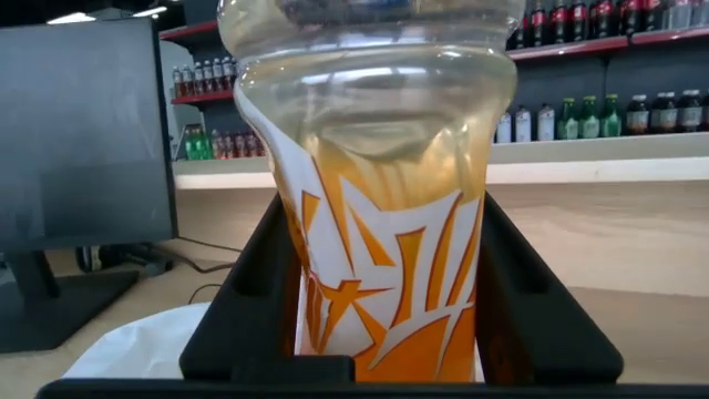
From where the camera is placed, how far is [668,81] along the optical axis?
1.50 metres

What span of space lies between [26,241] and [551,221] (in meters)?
0.68

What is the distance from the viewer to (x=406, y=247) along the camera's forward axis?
7.7cm

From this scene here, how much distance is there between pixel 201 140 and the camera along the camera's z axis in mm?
1792

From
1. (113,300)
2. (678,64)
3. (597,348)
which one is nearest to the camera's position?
(597,348)

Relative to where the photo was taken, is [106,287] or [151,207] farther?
[106,287]

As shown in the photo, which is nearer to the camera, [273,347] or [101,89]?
[273,347]

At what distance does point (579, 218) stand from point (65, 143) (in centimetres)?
65.3

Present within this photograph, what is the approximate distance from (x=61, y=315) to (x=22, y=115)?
27.0 cm

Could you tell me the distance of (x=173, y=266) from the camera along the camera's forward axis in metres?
0.61

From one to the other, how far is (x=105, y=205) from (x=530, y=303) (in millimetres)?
531

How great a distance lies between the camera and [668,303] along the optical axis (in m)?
0.40

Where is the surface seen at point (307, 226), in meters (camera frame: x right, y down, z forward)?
(-0.010, 0.006, 0.080)

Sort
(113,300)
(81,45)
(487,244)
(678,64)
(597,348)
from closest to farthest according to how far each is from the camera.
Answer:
(597,348), (487,244), (81,45), (113,300), (678,64)

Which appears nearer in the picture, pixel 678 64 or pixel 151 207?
pixel 151 207

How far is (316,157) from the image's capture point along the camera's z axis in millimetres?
74

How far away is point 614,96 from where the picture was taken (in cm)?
156.2

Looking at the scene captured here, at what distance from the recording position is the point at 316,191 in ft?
0.25

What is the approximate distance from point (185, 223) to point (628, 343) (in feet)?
2.05

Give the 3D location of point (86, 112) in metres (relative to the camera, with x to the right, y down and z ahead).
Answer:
(-0.342, -0.114, 0.461)

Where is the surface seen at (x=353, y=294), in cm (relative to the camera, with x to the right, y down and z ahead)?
(0.0, 2.1, 8.1)

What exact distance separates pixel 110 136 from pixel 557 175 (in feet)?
1.71

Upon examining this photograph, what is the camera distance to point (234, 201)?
566mm
